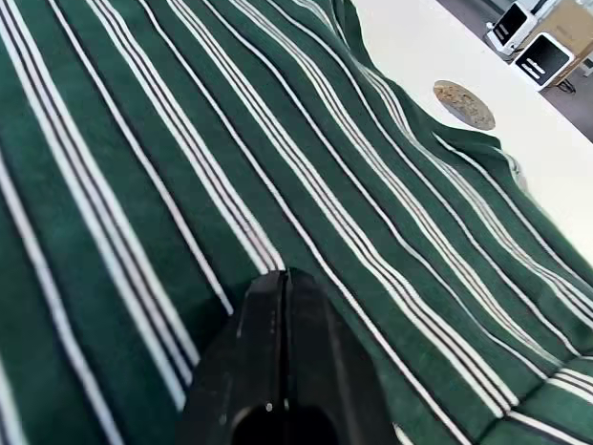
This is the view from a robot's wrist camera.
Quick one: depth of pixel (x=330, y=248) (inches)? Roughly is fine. About 5 inches.
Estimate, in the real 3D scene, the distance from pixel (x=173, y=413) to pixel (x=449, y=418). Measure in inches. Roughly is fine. Approximately 3 inches.
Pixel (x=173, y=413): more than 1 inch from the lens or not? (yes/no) Yes.
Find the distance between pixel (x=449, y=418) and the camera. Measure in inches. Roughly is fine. About 4 inches.
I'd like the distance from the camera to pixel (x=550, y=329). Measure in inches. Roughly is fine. Maybe 6 inches.
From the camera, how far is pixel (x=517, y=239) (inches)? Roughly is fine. 7 inches from the camera.
